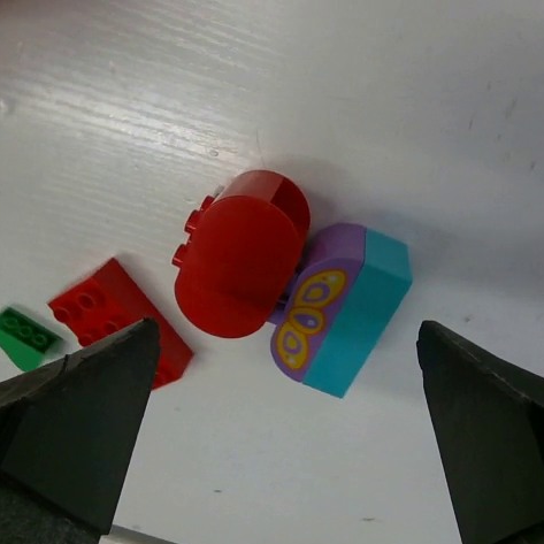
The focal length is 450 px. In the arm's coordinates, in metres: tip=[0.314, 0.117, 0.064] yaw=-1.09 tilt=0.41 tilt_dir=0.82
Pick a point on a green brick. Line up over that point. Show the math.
Green brick: at (23, 331)
Where the gripper would land: (297, 294)
Offset right in the image ≈ -0.148 m
Offset up in the image ≈ -0.048 m
Image right, in the arm's axes = (cos(yaw), sin(yaw)) = (cos(-1.09), sin(-1.09)) = (0.462, -0.887)
Image up, in the arm's axes = (-sin(yaw), cos(yaw)) = (0.887, 0.462)
Move = offset right × image right + offset up × image up = -0.148 × (0.462, -0.887) + (-0.048) × (0.887, 0.462) = (-0.111, 0.109) m
Target = tip + move = (0.314, 0.117) + (-0.111, 0.109) = (0.203, 0.226) m
Distance to move = √((-0.111)² + 0.109²) = 0.156 m
Lined up before moving (within 0.02 m)? 0.156 ≥ 0.02, so no
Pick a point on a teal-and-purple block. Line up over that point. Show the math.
Teal-and-purple block: at (345, 312)
Where the gripper would land: (297, 294)
Offset right in the image ≈ 0.018 m
Offset up in the image ≈ -0.007 m
Image right, in the arm's axes = (cos(yaw), sin(yaw)) = (cos(-1.09), sin(-1.09)) = (0.462, -0.887)
Image up, in the arm's axes = (-sin(yaw), cos(yaw)) = (0.887, 0.462)
Move = offset right × image right + offset up × image up = 0.018 × (0.462, -0.887) + (-0.007) × (0.887, 0.462) = (0.002, -0.019) m
Target = tip + move = (0.314, 0.117) + (0.002, -0.019) = (0.316, 0.098) m
Distance to move = √(0.002² + (-0.019)²) = 0.019 m
Lined up before moving (within 0.02 m)? 0.019 < 0.02, so yes
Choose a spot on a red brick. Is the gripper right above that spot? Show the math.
Red brick: at (115, 316)
Where the gripper would land: (297, 294)
Offset right in the image ≈ -0.085 m
Offset up in the image ≈ -0.025 m
Image right, in the arm's axes = (cos(yaw), sin(yaw)) = (cos(-1.09), sin(-1.09)) = (0.462, -0.887)
Image up, in the arm's axes = (-sin(yaw), cos(yaw)) = (0.887, 0.462)
Move = offset right × image right + offset up × image up = -0.085 × (0.462, -0.887) + (-0.025) × (0.887, 0.462) = (-0.061, 0.064) m
Target = tip + move = (0.314, 0.117) + (-0.061, 0.064) = (0.253, 0.181) m
Distance to move = √((-0.061)² + 0.064²) = 0.088 m
Lined up (within 0.02 m)? 0.088 ≥ 0.02, so no
